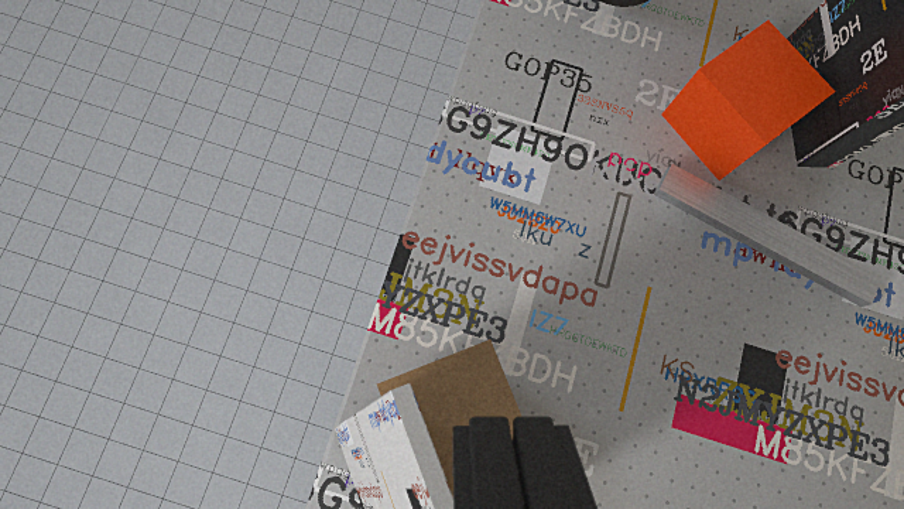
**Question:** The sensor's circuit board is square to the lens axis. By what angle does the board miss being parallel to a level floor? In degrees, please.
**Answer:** About 15 deg.

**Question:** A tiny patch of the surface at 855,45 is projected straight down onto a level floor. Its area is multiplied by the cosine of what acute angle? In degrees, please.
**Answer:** About 90 deg.

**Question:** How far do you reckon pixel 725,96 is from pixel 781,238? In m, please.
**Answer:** About 0.08 m.

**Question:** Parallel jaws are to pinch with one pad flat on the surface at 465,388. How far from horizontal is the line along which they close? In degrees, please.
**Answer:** About 90 deg.

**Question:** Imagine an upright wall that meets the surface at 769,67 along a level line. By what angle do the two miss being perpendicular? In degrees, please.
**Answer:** About 0 deg.

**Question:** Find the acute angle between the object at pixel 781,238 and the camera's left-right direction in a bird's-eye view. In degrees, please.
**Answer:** About 29 deg.

